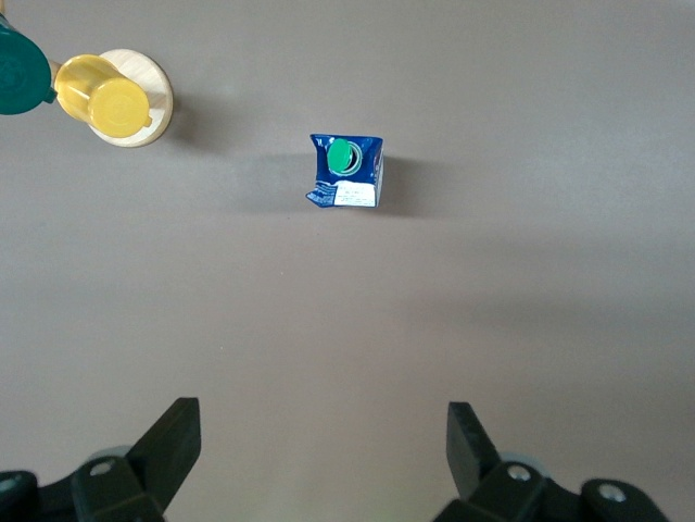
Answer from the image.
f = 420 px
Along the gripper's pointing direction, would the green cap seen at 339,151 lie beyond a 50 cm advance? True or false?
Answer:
false
